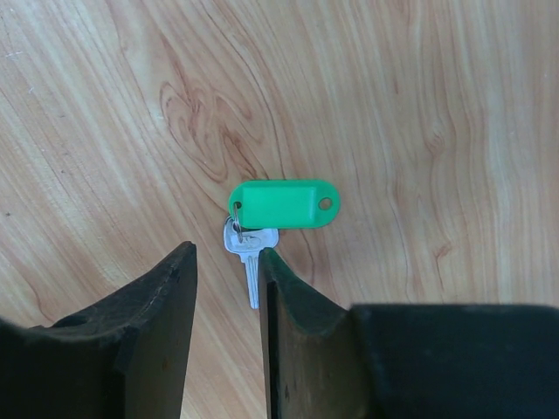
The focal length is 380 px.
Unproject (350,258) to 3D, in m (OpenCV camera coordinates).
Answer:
(0.034, 0.024, 0.184)

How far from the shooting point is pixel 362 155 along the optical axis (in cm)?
16.4

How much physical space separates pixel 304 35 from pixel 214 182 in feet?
0.225

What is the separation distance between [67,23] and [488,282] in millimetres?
222

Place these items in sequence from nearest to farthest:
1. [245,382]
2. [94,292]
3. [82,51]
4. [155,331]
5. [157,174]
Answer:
[155,331] → [82,51] → [157,174] → [94,292] → [245,382]

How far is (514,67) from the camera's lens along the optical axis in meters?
0.157

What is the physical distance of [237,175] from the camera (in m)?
0.162

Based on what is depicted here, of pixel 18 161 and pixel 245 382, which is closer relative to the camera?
pixel 18 161

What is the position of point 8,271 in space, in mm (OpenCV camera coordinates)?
(-132, 30, 168)

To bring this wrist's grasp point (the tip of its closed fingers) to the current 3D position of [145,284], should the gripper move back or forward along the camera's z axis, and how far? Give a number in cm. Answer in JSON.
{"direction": "back", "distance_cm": 4.9}

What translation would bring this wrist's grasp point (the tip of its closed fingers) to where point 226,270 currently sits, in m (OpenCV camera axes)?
(-0.004, 0.012, 0.032)

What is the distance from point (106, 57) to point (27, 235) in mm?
91

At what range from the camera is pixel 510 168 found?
0.174m

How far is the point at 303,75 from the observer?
149mm

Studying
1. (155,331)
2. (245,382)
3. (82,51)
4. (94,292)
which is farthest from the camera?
(245,382)

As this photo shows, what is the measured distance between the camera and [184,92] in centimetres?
14.6

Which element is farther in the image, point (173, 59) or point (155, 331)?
point (173, 59)

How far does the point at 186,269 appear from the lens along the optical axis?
0.122m

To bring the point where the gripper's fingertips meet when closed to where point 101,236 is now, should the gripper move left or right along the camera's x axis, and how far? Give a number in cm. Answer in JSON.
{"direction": "left", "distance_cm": 6.1}

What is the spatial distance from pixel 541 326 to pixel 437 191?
0.146m

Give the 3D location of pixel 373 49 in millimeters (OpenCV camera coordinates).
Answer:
(36, -62, 148)

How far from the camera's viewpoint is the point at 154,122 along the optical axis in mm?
149

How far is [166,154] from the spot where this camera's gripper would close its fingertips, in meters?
0.049

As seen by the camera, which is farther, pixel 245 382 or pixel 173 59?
pixel 245 382

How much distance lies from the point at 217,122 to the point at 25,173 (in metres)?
0.087

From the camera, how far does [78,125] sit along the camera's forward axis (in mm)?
146

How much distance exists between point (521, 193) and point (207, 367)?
0.582 feet
